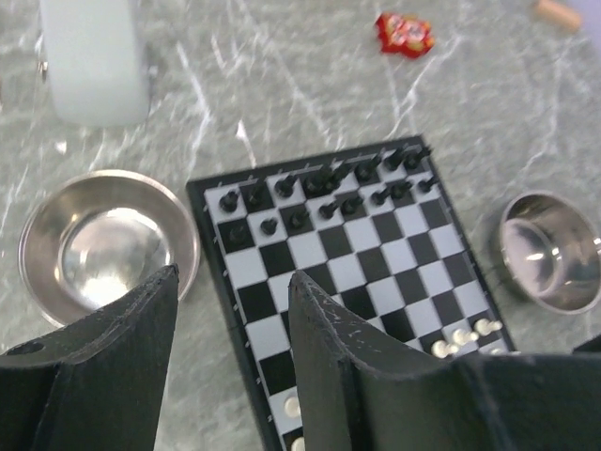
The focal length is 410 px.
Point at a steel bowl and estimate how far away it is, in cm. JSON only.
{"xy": [111, 227], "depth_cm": 36.5}
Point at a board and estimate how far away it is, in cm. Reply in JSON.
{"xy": [384, 254], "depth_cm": 40.9}
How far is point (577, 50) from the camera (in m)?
0.613
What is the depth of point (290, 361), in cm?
35.7
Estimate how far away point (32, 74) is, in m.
0.393
